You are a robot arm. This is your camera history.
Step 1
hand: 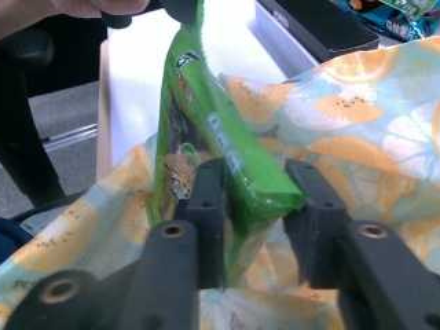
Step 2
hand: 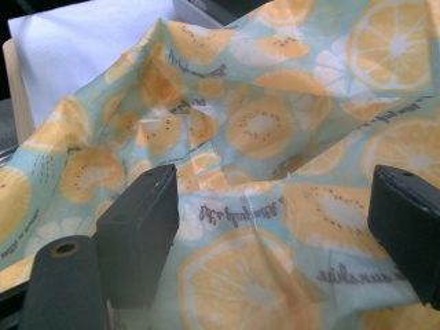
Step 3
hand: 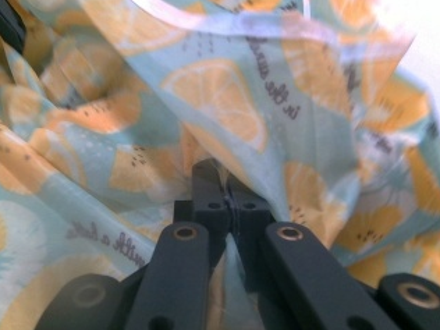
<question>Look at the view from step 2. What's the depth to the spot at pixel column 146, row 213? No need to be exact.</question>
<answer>7 centimetres</answer>
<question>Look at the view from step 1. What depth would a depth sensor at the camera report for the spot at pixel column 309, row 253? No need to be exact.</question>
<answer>8 centimetres</answer>
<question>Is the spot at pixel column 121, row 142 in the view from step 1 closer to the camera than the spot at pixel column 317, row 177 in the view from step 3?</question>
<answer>no</answer>
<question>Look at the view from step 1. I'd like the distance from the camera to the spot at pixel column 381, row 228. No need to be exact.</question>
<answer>7 centimetres</answer>
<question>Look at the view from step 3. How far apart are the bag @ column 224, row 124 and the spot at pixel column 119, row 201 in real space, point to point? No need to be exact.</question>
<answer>7 centimetres</answer>
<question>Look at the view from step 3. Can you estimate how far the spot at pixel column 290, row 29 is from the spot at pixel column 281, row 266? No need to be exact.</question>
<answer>8 centimetres</answer>
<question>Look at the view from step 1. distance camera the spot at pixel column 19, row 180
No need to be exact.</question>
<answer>51 centimetres</answer>
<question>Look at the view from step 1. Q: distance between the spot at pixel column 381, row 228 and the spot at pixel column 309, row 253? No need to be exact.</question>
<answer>2 centimetres</answer>
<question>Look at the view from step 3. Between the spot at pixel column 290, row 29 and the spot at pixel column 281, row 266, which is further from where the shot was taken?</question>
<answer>the spot at pixel column 290, row 29</answer>
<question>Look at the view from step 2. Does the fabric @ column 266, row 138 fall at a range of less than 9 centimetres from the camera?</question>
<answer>no</answer>
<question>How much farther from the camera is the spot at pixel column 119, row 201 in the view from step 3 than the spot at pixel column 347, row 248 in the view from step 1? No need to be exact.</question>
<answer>7 centimetres</answer>
